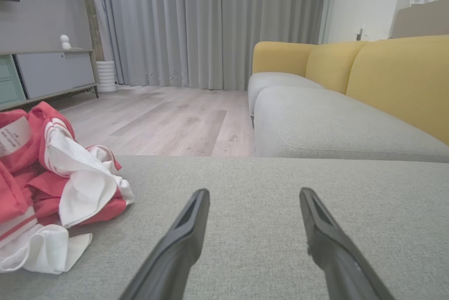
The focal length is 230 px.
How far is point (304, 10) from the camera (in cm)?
312.6
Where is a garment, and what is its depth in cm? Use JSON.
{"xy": [38, 184], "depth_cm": 23.8}
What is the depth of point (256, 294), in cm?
18.8
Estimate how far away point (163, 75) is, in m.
3.458
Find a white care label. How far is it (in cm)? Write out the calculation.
Location: (11, 136)
Edges: (4, 126), (16, 150)
Size in pixels = √((16 - 4)² + (150 - 126)²) = 27 px
True size ≈ 2.7 cm
Depth = focal length · true size / size in pixels = 230 · 2.7 / 27 = 23.0 cm
